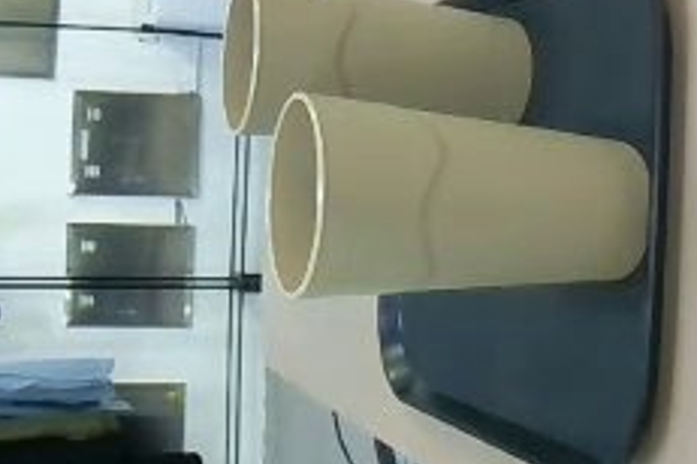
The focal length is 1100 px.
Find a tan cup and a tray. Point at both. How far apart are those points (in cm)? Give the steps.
Tan cup: pixel (300, 37), depth ≈ 55.2 cm
Tray: pixel (541, 372), depth ≈ 57.7 cm
Difference across the image ≈ 21.4 cm
Depth difference = 57.7 - 55.2 = 2.5 cm
Distance = √(difference across the image² + depth difference²) = √(21.4² + 2.5²) = 21.5 cm
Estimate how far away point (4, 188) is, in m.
4.201
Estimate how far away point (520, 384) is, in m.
0.597
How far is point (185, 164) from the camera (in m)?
4.396
